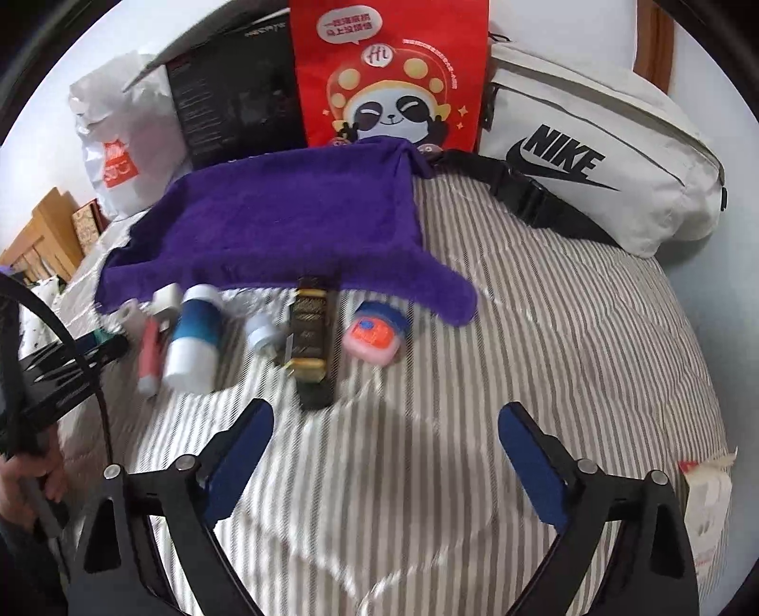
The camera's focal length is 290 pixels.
The side of the image the red panda bag at x=409, y=82 must move toward to reach the grey Nike pouch is the right.
direction to move the grey Nike pouch to reach the pink jar, left or right: left
the red panda bag at x=409, y=82 is the destination; in depth from the camera, the pink jar goes farther
Sliding the grey Nike pouch over to the pink jar would move it in the image in this vertical direction: down.
Vertical direction in the photo, the pink jar to the red panda bag at x=409, y=82: up.
